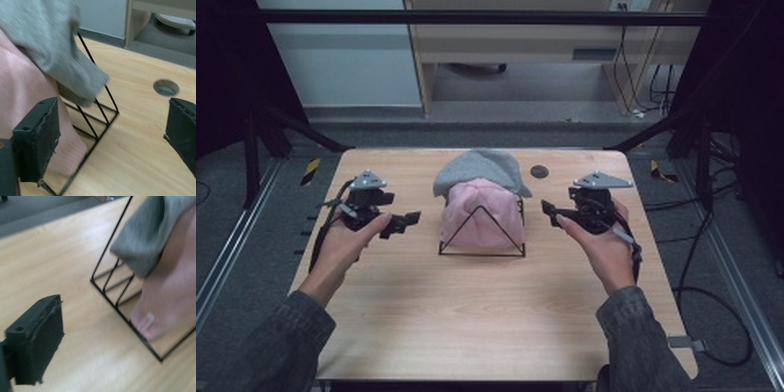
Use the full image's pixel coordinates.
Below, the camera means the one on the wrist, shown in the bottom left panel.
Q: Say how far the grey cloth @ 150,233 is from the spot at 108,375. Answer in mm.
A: 163
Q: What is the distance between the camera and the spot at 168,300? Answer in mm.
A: 168
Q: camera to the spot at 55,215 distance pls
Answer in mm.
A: 1440
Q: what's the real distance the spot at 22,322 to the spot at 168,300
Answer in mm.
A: 139
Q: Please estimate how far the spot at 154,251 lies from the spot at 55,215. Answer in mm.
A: 1468
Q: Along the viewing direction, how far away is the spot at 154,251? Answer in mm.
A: 152
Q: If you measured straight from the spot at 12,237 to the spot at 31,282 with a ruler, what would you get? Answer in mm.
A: 127
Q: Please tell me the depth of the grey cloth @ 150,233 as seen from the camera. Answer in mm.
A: 154
